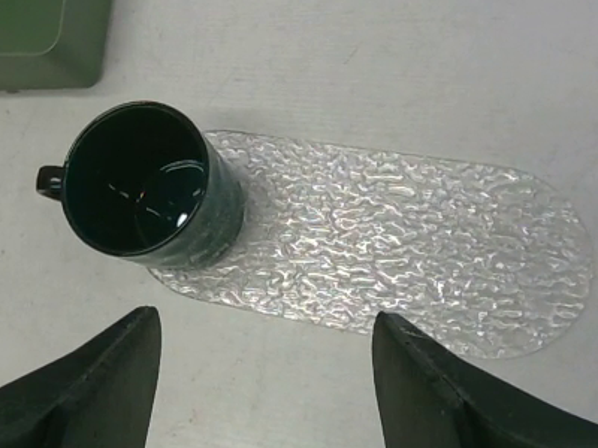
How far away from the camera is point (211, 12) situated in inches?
17.07

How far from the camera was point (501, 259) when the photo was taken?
0.357m

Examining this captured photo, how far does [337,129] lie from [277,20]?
9.5cm

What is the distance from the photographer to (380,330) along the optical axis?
0.137 m

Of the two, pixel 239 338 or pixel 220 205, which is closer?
pixel 220 205

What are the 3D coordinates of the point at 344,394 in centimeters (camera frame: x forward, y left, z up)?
(35.8, -2.8, -10.5)

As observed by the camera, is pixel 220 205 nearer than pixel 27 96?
Yes

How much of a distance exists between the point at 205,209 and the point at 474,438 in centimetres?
25.2

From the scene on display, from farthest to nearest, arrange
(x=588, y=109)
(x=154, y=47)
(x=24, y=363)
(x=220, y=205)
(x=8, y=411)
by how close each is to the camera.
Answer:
(x=154, y=47)
(x=24, y=363)
(x=588, y=109)
(x=220, y=205)
(x=8, y=411)

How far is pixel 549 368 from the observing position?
339mm

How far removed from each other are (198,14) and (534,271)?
29.3cm

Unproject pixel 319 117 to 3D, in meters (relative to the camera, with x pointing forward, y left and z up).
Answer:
(0.399, -0.013, 0.071)

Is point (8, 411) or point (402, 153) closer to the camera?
point (8, 411)

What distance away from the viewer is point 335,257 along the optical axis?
377 mm

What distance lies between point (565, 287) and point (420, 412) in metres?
0.281

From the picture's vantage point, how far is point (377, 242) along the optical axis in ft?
1.227

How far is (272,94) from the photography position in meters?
0.410

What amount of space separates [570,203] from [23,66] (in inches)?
14.66

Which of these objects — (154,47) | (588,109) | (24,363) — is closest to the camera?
(588,109)

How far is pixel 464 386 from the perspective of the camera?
0.093 metres

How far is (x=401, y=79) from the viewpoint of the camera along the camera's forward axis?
0.394 m

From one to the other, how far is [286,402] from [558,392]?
15.9 centimetres

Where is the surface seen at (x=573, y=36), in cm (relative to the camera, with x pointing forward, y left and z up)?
(37.7, -17.1, 11.7)
